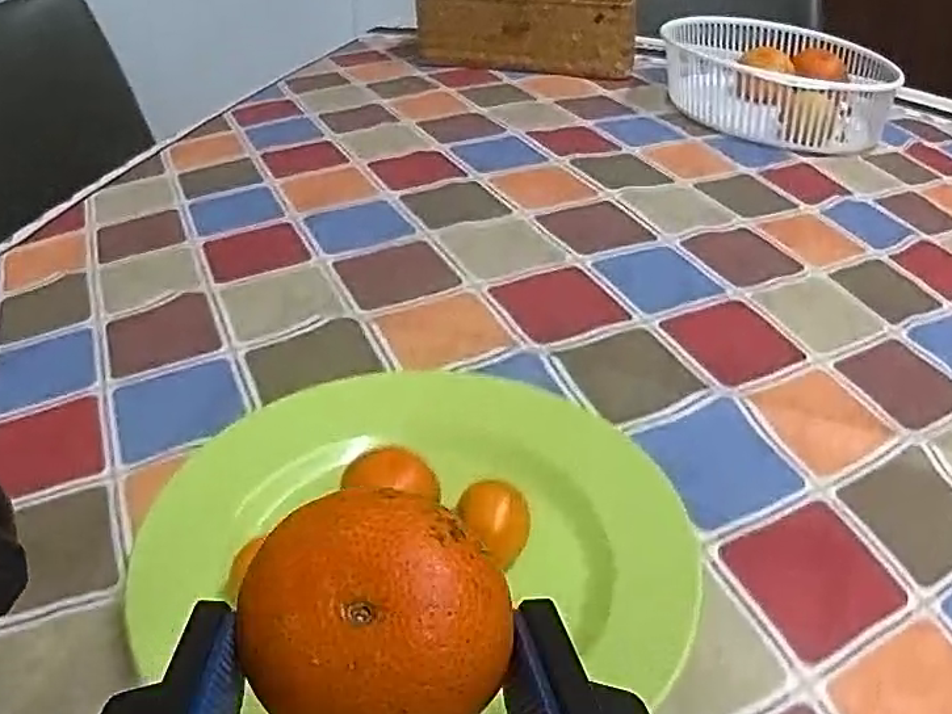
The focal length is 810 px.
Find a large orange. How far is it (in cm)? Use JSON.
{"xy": [372, 609], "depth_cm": 9.9}
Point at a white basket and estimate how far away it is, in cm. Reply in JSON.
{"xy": [795, 112], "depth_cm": 64.8}
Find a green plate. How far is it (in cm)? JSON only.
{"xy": [612, 550], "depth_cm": 30.5}
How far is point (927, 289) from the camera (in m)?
0.46
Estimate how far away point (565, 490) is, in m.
0.34
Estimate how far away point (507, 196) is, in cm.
59.0
